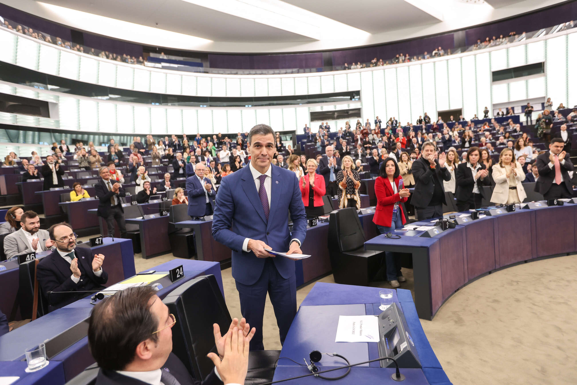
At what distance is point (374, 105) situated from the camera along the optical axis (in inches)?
898

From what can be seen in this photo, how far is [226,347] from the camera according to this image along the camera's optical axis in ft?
3.31

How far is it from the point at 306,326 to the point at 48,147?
53.6 feet

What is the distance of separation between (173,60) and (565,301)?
72.6 feet

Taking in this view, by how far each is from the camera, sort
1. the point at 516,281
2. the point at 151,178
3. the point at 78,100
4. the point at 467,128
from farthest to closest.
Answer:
the point at 78,100 → the point at 467,128 → the point at 151,178 → the point at 516,281

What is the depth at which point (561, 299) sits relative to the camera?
3.16 meters

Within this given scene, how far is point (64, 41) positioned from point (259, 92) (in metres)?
11.0

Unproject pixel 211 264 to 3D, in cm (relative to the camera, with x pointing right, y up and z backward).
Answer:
(-59, -56, -263)

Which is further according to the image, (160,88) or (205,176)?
(160,88)

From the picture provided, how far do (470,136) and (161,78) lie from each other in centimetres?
1648

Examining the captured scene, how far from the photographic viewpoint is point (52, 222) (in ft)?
23.4

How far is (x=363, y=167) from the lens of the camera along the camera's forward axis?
32.7 ft

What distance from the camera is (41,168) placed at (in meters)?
8.95

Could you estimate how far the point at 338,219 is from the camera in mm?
3713

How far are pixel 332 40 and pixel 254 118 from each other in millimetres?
7640

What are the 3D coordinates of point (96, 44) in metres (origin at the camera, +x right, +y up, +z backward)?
(-10.34, 7.95, -18.41)

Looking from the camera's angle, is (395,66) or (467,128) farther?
(395,66)

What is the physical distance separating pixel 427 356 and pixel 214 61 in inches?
940

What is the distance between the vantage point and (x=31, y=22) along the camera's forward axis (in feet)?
51.9

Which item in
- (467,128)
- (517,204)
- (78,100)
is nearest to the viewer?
(517,204)

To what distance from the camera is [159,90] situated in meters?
19.7

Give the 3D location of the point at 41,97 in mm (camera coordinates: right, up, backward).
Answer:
(-10454, 4026, -14477)

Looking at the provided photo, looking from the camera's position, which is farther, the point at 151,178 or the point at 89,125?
the point at 89,125
